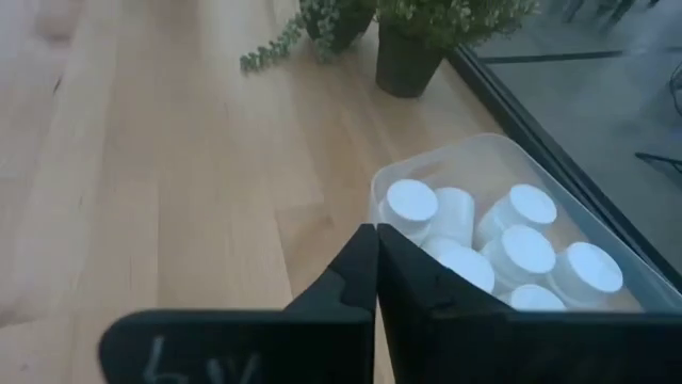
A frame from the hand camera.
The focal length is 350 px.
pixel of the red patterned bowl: No red patterned bowl in view
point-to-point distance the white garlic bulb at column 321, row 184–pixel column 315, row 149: Not visible
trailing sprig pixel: column 271, row 48
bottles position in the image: column 501, row 251
